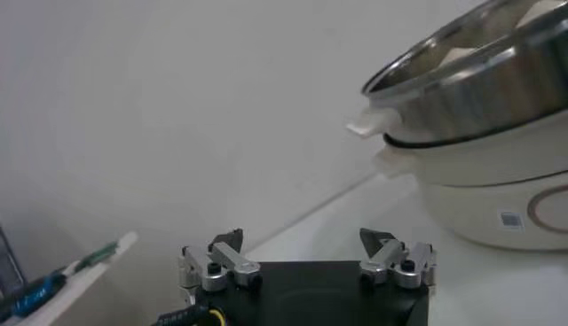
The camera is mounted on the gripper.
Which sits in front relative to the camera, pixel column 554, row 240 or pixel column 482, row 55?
pixel column 482, row 55
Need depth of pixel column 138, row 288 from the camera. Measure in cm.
74.5 centimeters
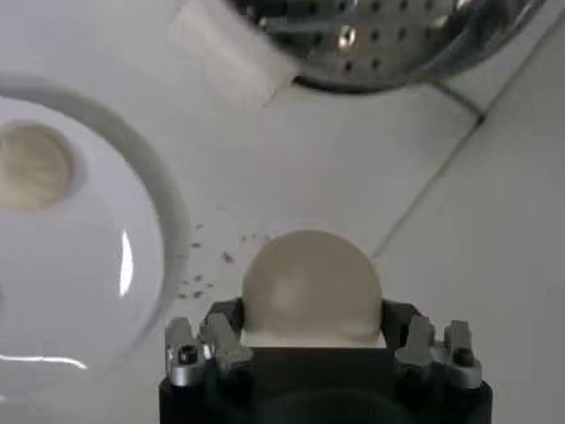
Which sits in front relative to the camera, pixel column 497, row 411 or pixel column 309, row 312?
pixel column 309, row 312
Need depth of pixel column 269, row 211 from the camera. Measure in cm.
50.4 centimeters
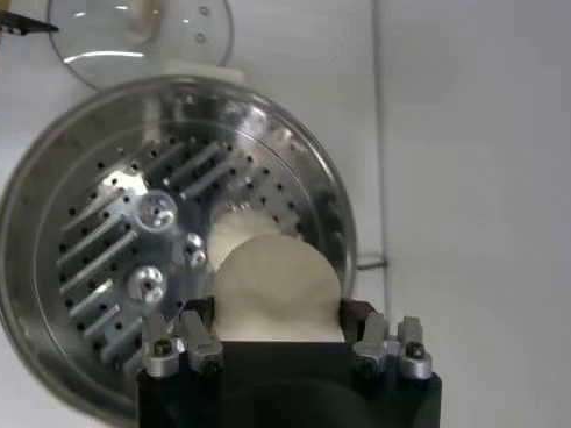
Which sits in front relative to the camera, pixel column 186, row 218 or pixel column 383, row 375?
pixel column 383, row 375
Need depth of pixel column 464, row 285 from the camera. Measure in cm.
42.8 centimeters
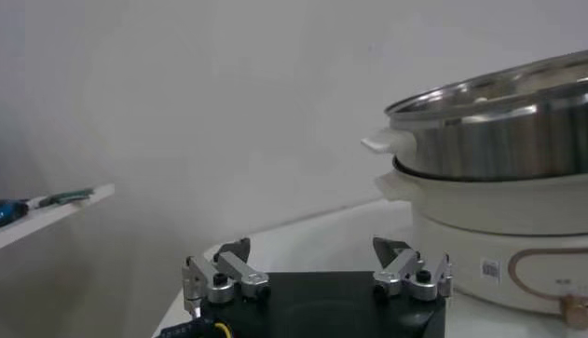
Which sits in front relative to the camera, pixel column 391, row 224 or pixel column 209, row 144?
pixel column 391, row 224
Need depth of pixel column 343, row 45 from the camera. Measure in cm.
62.4 centimeters
